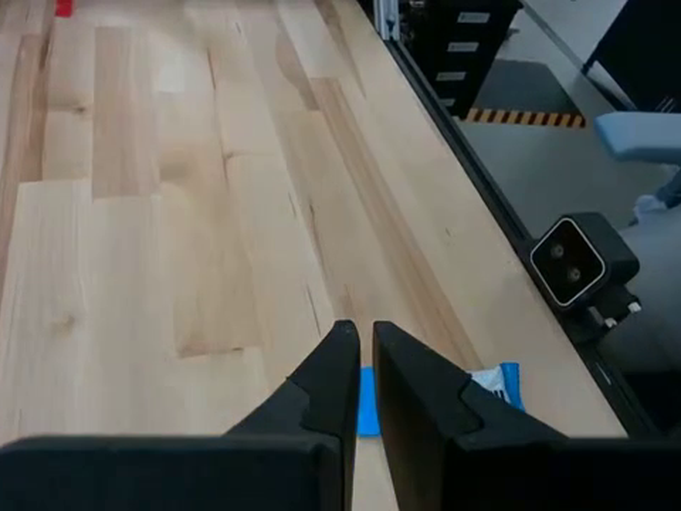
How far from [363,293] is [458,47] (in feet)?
1.572

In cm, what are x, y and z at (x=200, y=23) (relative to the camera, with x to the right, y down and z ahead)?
(-13.5, -22.4, 43.9)

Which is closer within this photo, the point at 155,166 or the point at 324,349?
the point at 324,349

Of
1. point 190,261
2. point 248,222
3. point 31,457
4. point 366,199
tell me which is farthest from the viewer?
point 366,199

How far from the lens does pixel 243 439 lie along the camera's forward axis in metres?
0.036

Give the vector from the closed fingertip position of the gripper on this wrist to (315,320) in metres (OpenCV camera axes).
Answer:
(-0.021, 0.017, 0.155)

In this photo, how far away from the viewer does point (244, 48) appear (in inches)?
16.69

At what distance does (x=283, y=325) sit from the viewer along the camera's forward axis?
0.849 feet

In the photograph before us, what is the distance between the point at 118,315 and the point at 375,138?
23.6cm

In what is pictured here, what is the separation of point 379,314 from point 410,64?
0.289 m

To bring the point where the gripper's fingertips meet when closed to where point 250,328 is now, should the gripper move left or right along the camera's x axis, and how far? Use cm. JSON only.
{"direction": "left", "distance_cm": 5.7}

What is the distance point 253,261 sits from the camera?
0.923ft

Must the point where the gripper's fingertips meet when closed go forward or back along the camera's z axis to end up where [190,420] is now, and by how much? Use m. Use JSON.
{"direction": "forward", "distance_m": 0.109}

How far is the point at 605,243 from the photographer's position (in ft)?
0.876

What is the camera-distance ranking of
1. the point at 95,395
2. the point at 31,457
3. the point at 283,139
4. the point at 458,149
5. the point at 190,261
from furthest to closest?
the point at 458,149
the point at 283,139
the point at 190,261
the point at 95,395
the point at 31,457

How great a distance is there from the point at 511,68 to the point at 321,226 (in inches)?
84.16

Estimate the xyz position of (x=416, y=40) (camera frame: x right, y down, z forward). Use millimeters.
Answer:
(97, -278, 598)

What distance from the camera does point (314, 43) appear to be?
1.475 feet

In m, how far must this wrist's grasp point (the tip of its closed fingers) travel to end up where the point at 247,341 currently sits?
0.153

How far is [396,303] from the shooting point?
281 mm

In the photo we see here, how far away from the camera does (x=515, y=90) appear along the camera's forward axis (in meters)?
2.007

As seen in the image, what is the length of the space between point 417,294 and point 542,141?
1756 millimetres

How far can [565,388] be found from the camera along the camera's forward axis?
0.266 meters

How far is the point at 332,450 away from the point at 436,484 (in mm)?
34

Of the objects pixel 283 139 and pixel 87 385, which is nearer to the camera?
pixel 87 385

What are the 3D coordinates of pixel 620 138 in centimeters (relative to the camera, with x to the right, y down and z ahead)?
(43.4, -18.2, 72.4)

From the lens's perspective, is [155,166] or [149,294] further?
[155,166]
